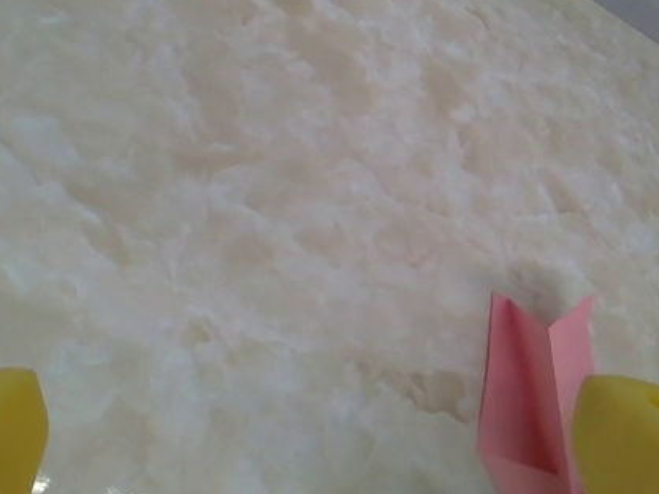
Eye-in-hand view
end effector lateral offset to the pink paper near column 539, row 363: right: 14.8 cm
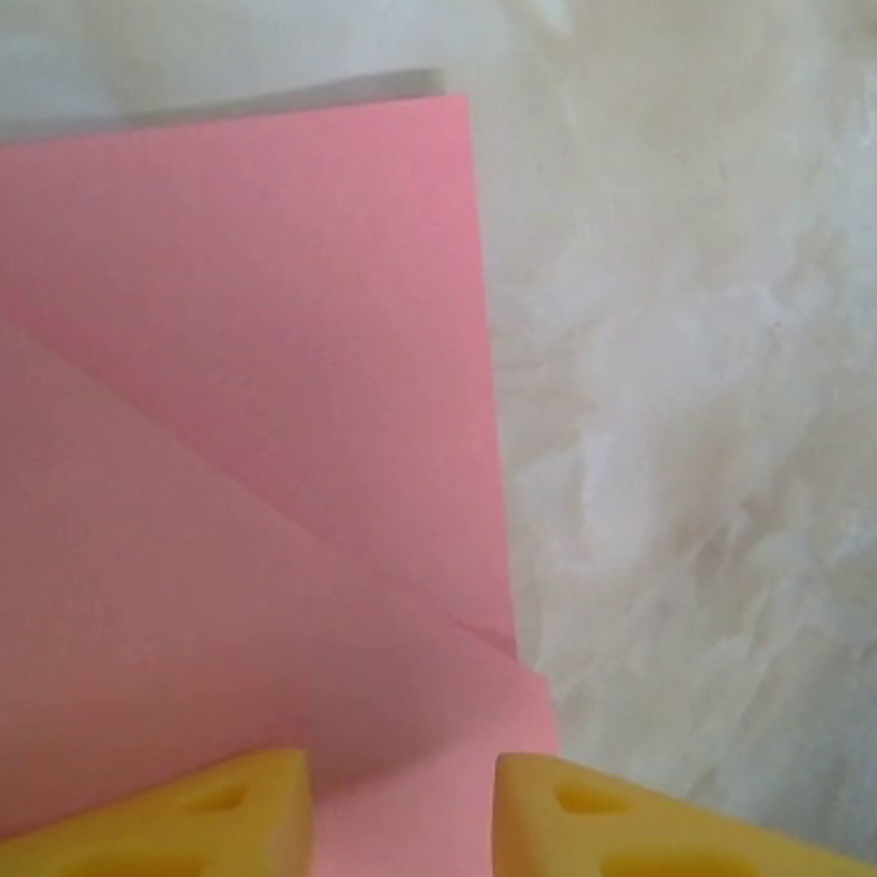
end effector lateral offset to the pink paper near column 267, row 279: left: 1.2 cm
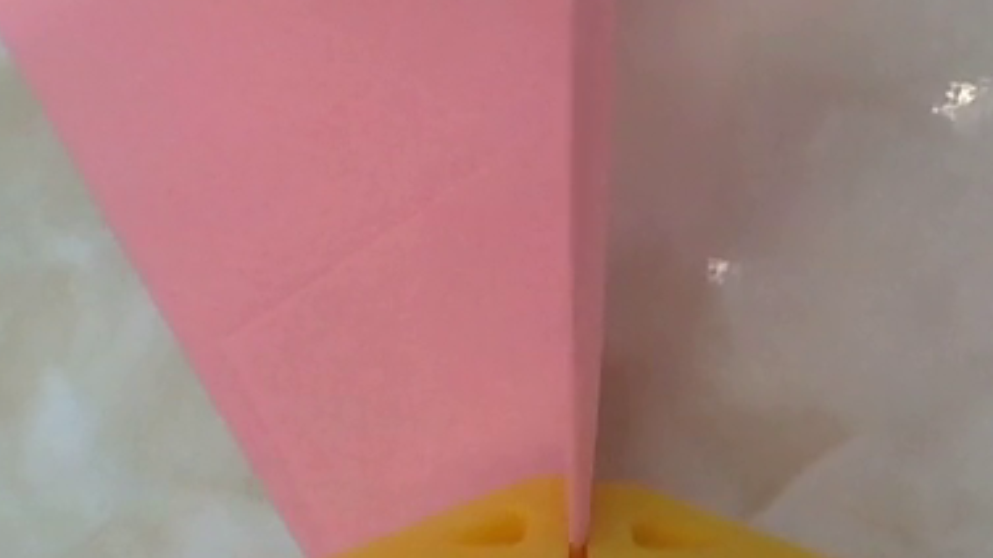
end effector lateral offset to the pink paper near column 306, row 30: left: 3.3 cm
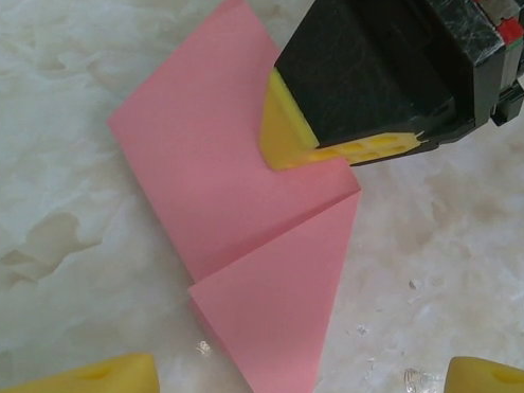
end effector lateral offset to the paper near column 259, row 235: left: 1.8 cm
